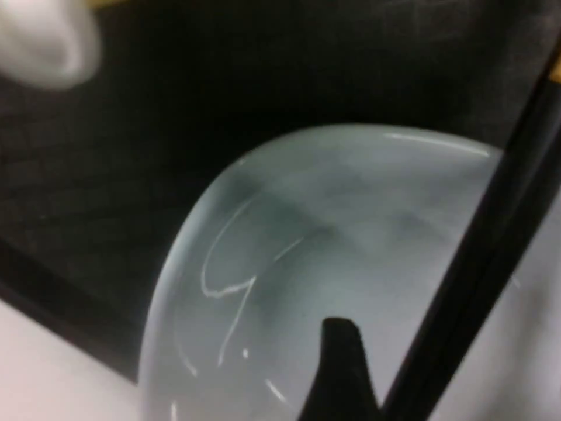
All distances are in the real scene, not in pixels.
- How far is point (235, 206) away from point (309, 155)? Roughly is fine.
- About 1 inch
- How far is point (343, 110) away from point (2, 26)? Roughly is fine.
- About 4 inches
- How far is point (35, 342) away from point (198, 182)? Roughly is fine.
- About 3 inches
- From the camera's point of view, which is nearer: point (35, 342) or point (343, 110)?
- Point (343, 110)
